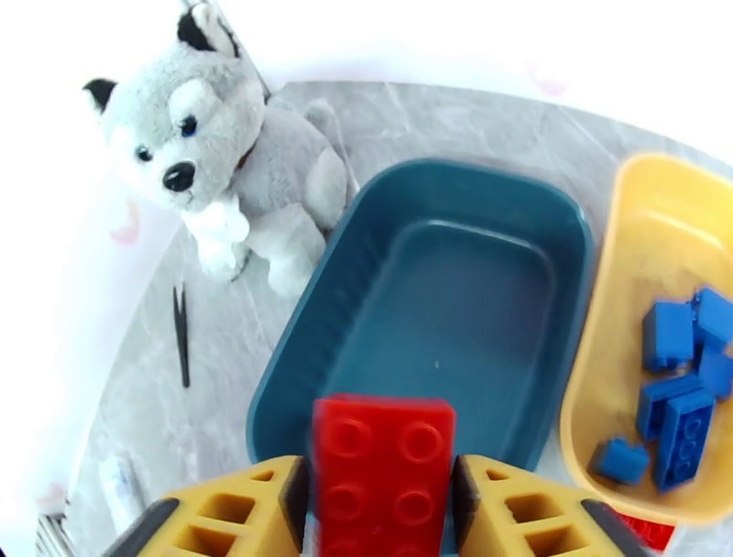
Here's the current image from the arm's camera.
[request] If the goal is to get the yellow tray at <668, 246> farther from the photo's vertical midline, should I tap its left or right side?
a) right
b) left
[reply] b
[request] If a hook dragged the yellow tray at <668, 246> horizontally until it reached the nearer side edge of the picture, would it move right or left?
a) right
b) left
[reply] a
